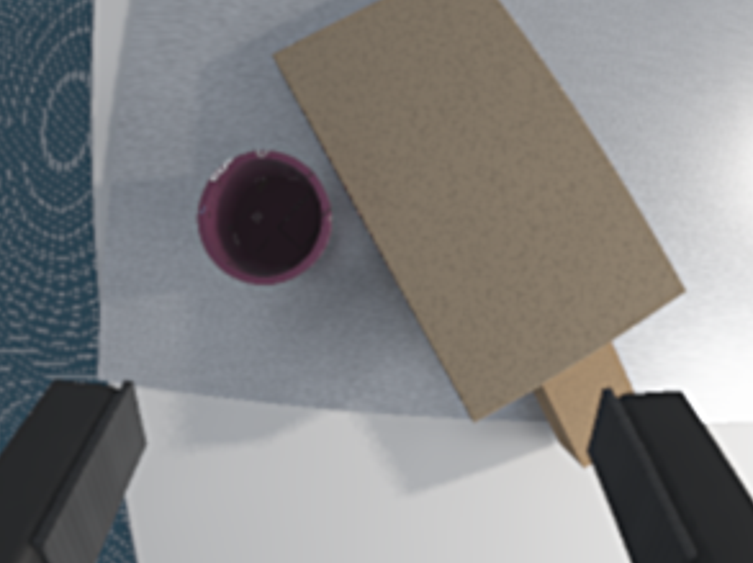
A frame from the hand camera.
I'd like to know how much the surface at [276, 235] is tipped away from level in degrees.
Around 0 deg.

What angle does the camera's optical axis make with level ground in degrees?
Around 86 deg.

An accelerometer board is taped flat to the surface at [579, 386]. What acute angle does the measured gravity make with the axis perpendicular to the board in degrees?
Around 0 deg.

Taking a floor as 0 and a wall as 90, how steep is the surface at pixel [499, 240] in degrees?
Around 12 deg.

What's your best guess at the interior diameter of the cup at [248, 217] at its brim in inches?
Around 2 inches.

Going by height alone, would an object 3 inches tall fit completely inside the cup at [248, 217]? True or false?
False.

